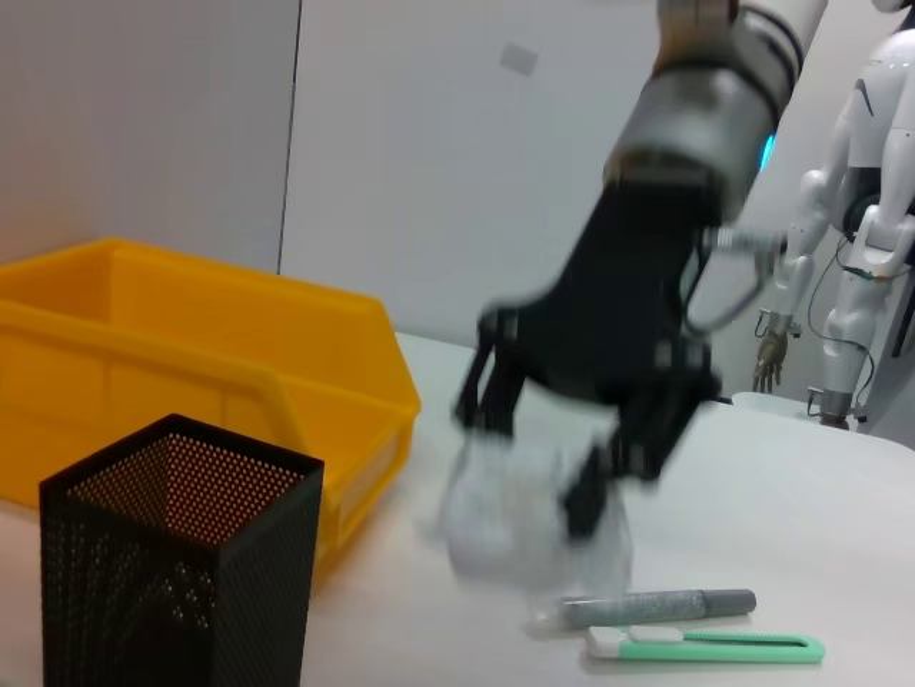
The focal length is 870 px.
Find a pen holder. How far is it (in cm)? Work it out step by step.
Position in the image: (179, 573)
Opposite edges: (40, 551), (315, 551)
Size in the image = 315 − 40 = 275 px
Real size ≈ 9.7 cm
Distance from the camera = focal length × real size / size in the image = 870 × 9.7 / 275 = 30.7 cm
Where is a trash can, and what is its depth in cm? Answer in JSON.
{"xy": [170, 359], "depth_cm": 40.3}
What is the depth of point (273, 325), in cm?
52.7
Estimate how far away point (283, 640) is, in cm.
34.2
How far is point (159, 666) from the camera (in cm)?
29.6
